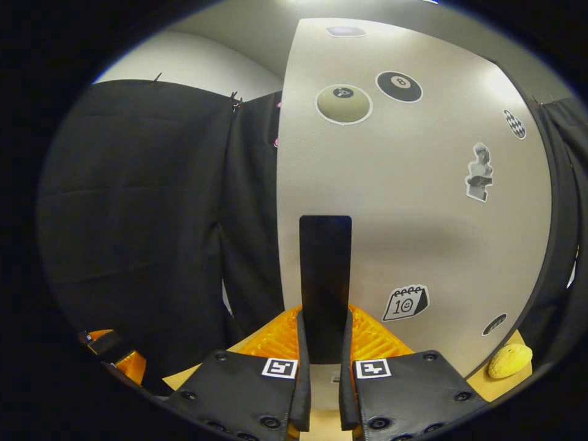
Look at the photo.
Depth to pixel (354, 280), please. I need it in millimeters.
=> 124 millimeters
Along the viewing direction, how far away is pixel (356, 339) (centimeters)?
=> 7.9 centimeters
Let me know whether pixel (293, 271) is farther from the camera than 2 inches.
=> yes
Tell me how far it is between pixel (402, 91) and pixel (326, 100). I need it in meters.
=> 0.067 meters
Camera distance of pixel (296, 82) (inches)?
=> 5.1 inches
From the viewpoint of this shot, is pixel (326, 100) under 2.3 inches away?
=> no
